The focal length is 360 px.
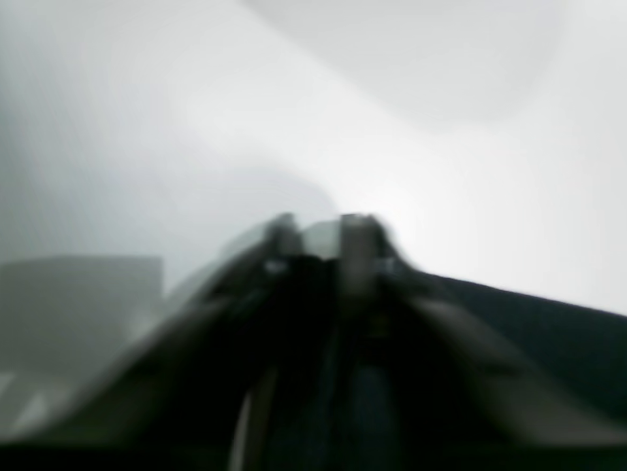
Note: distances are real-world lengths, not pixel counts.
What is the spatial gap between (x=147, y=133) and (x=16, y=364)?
7.9cm

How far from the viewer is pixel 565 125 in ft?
0.40

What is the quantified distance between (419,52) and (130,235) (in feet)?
0.37

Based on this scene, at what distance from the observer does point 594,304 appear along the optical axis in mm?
115

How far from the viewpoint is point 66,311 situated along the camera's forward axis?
0.11m

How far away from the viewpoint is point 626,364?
0.11m

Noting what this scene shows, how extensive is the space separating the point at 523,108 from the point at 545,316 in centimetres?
7.1

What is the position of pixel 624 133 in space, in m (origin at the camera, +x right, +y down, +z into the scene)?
(0.112, -0.037, 0.123)

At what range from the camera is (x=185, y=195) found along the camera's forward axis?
11.2cm

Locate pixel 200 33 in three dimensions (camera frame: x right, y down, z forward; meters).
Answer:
(-0.036, -0.065, 0.116)

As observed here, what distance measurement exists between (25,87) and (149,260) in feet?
0.21

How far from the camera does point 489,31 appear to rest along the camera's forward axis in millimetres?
122

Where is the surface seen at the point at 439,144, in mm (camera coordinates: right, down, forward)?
(43, -30, 118)

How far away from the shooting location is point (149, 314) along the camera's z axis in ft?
0.36

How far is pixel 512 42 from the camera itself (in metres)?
0.12

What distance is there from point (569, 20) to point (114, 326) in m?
0.18

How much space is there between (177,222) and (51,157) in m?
0.04

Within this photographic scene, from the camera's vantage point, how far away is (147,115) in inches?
4.44
